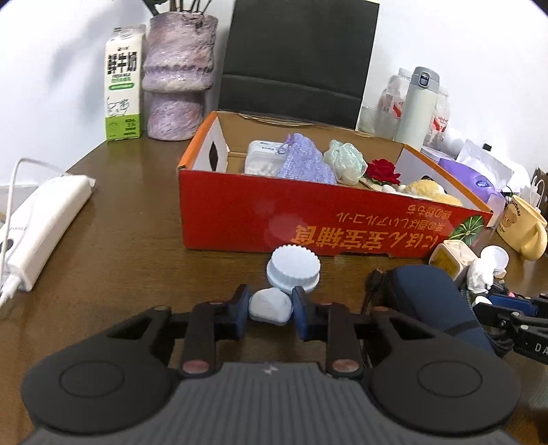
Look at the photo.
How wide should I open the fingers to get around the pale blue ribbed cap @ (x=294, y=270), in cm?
Around 3.8cm across.
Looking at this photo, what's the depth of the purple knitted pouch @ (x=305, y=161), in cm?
That's 27.7cm.
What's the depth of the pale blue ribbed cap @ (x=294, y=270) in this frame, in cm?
I'd say 17.6cm.
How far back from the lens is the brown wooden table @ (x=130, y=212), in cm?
Approximately 22.9cm.
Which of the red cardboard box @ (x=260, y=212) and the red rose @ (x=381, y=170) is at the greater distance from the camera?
The red rose is farther.
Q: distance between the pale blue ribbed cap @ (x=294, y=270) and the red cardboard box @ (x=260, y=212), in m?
I get 0.047m.
